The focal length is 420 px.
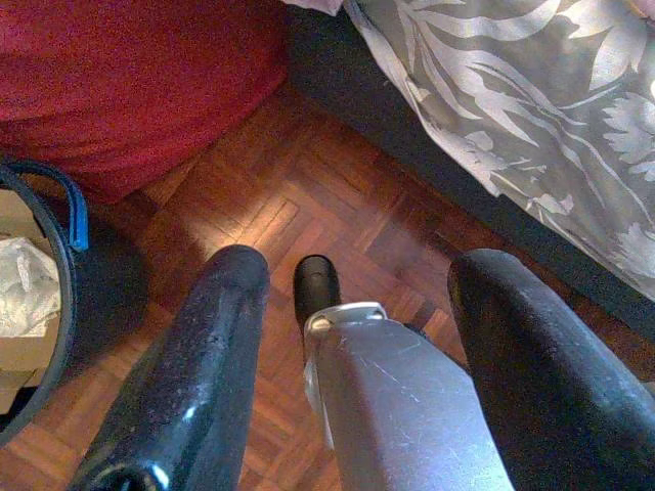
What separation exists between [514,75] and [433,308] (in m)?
0.421

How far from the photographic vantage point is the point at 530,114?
1.151 feet

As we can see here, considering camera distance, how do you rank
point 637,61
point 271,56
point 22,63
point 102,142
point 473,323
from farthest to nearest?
point 271,56 > point 102,142 > point 22,63 > point 637,61 > point 473,323

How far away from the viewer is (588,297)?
622 mm

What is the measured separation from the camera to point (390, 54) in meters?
0.402

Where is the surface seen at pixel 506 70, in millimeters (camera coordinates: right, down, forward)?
(143, -140, 325)

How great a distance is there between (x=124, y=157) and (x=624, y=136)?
52.3 centimetres

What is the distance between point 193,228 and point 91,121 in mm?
243

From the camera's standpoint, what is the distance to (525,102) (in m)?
0.342

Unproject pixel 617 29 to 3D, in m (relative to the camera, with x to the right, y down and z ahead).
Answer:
(0.188, -0.140, 0.263)

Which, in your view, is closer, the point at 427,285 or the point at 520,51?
the point at 520,51

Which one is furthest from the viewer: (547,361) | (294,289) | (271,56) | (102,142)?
(294,289)

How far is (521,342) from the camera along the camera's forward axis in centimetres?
7.0

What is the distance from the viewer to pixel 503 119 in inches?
14.85

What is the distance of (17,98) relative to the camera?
36.5cm

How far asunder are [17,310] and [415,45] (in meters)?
0.526

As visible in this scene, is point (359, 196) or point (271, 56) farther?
point (359, 196)

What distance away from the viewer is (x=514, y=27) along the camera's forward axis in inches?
11.46

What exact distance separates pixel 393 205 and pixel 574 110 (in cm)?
37.0

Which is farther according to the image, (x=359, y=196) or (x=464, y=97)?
(x=359, y=196)

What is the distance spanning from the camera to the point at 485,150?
436mm

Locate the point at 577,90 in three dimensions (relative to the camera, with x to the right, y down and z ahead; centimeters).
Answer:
(18.6, -11.5, 30.1)

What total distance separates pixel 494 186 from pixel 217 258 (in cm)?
45.3
